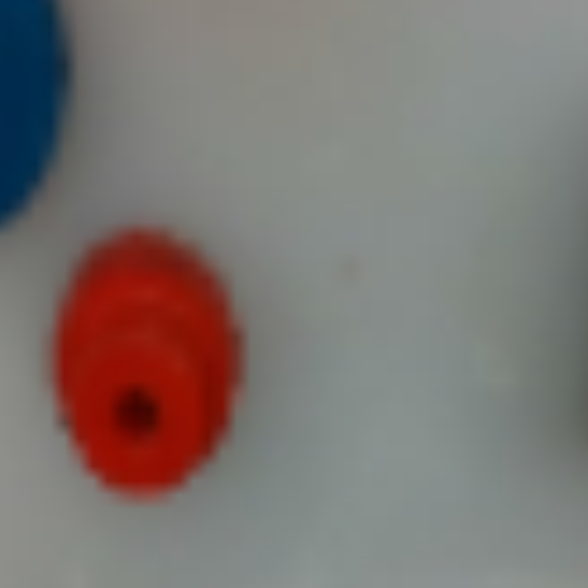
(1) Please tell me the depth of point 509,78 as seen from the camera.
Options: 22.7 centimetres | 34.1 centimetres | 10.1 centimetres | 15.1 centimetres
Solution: 22.7 centimetres
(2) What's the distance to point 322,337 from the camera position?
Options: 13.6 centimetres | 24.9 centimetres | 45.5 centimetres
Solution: 24.9 centimetres
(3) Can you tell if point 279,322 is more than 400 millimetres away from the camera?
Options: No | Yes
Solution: No
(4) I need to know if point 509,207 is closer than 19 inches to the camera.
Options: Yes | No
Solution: Yes
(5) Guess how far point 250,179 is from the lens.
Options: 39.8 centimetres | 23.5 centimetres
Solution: 23.5 centimetres
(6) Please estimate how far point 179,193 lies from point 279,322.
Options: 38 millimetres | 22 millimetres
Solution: 38 millimetres
